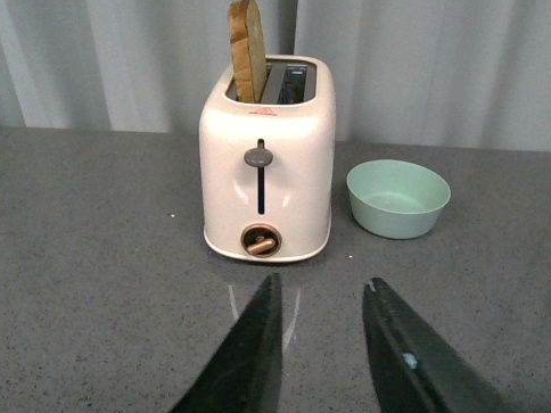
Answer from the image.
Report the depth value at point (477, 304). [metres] Around 0.432 m.
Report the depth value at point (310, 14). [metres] Around 0.625 m.
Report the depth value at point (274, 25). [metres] Around 0.643 m.
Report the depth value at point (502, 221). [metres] Around 0.551 m.
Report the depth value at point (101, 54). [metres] Around 0.690 m.
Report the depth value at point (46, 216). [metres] Around 0.554 m.
